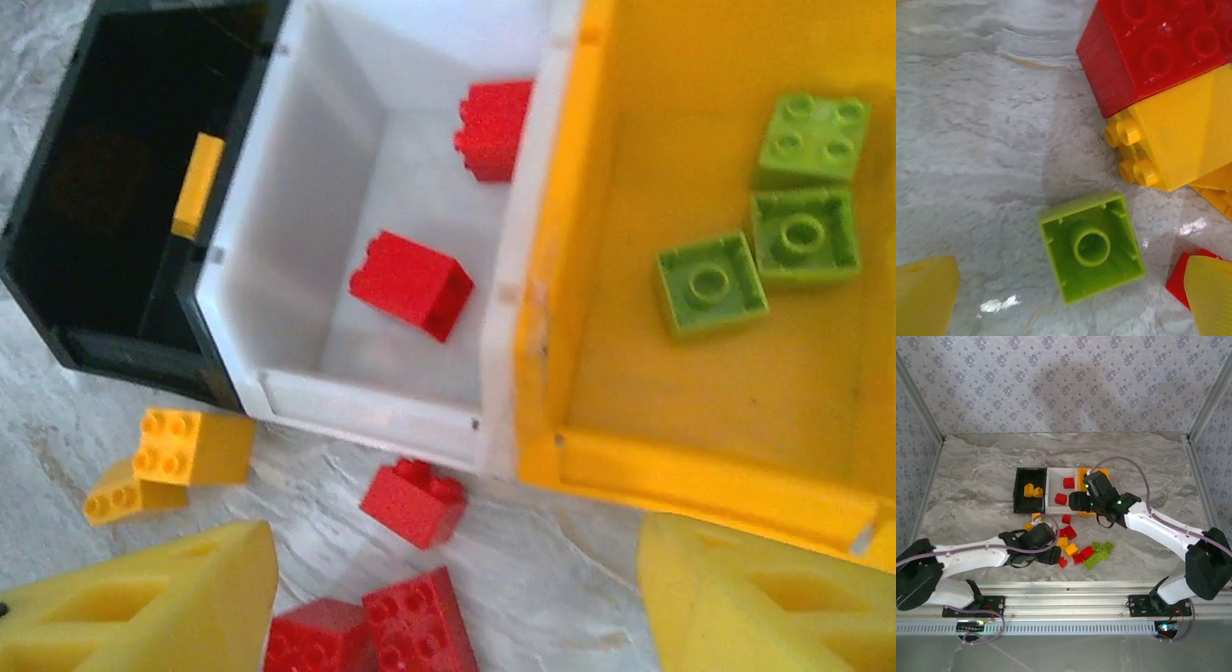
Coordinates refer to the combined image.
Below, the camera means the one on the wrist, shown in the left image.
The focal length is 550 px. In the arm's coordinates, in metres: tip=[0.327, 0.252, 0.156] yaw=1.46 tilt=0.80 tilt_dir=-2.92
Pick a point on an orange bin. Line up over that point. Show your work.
Orange bin: pixel (672, 407)
Spot straight below the gripper: (567, 520)
Offset right in the image ≈ 0.045 m
Offset up in the image ≈ 0.042 m
Image right, in the arm's axes = (cos(yaw), sin(yaw)) = (cos(1.46), sin(1.46)) = (0.111, 0.994)
Image up, in the arm's axes = (-sin(yaw), cos(yaw)) = (-0.994, 0.111)
Move = offset right · image right + offset up · image up = 0.045 · (0.111, 0.994) + 0.042 · (-0.994, 0.111) = (-0.037, 0.049) m
Target = tip + move = (0.327, 0.252) + (-0.037, 0.049) = (0.290, 0.301) m
Length of the move = √((-0.037)² + 0.049²) = 0.061 m
Lined up already (within 0.02 m)? 0.061 ≥ 0.02, so no
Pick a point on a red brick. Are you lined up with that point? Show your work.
Red brick: pixel (413, 499)
Spot straight below the gripper: (567, 520)
Offset right in the image ≈ -0.052 m
Offset up in the image ≈ 0.009 m
Image right, in the arm's axes = (cos(yaw), sin(yaw)) = (cos(1.46), sin(1.46)) = (0.111, 0.994)
Image up, in the arm's axes = (-sin(yaw), cos(yaw)) = (-0.994, 0.111)
Move = offset right · image right + offset up · image up = -0.052 · (0.111, 0.994) + 0.009 · (-0.994, 0.111) = (-0.015, -0.051) m
Target = tip + move = (0.327, 0.252) + (-0.015, -0.051) = (0.312, 0.201) m
Length of the move = √((-0.015)² + (-0.051)²) = 0.053 m
Lined up (within 0.02 m)? 0.053 ≥ 0.02, so no
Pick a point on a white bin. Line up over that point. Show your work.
White bin: pixel (281, 253)
Spot straight below the gripper: (567, 520)
Offset right in the image ≈ -0.101 m
Offset up in the image ≈ 0.108 m
Image right, in the arm's axes = (cos(yaw), sin(yaw)) = (cos(1.46), sin(1.46)) = (0.111, 0.994)
Image up, in the arm's axes = (-sin(yaw), cos(yaw)) = (-0.994, 0.111)
Move = offset right · image right + offset up · image up = -0.101 · (0.111, 0.994) + 0.108 · (-0.994, 0.111) = (-0.119, -0.088) m
Target = tip + move = (0.327, 0.252) + (-0.119, -0.088) = (0.208, 0.164) m
Length of the move = √((-0.119)² + (-0.088)²) = 0.148 m
Lined up already (within 0.02 m)? 0.148 ≥ 0.02, so no
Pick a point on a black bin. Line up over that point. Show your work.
Black bin: pixel (127, 209)
Spot straight below the gripper: (567, 520)
Offset right in the image ≈ -0.213 m
Offset up in the image ≈ 0.159 m
Image right, in the arm's axes = (cos(yaw), sin(yaw)) = (cos(1.46), sin(1.46)) = (0.111, 0.994)
Image up, in the arm's axes = (-sin(yaw), cos(yaw)) = (-0.994, 0.111)
Move = offset right · image right + offset up · image up = -0.213 · (0.111, 0.994) + 0.159 · (-0.994, 0.111) = (-0.182, -0.194) m
Target = tip + move = (0.327, 0.252) + (-0.182, -0.194) = (0.145, 0.058) m
Length of the move = √((-0.182)² + (-0.194)²) = 0.266 m
Lined up already (within 0.02 m)? 0.266 ≥ 0.02, so no
